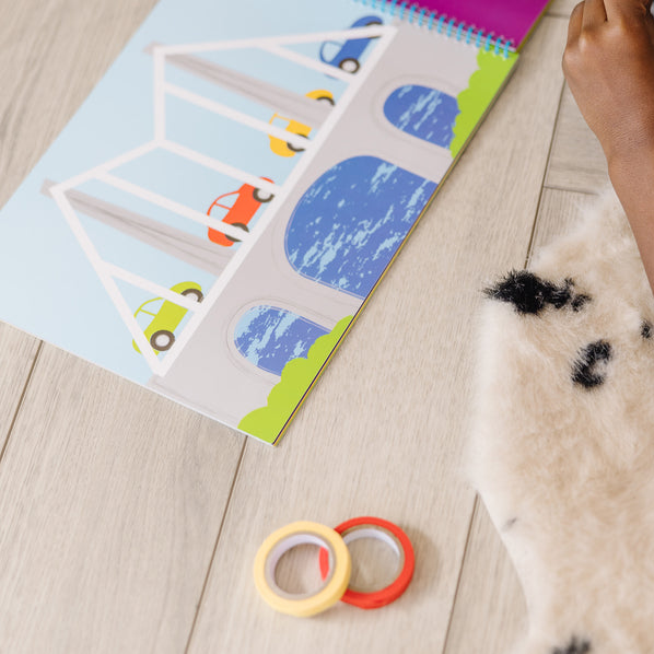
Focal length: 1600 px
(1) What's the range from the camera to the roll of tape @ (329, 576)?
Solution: About 86.3 centimetres.
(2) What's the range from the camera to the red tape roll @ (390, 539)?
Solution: About 88.3 centimetres.
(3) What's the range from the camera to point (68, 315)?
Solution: About 95.3 centimetres.
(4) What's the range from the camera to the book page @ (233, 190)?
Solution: About 98.7 centimetres.
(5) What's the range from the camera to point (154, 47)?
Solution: About 104.7 centimetres.
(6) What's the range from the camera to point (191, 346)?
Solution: About 93.8 centimetres.
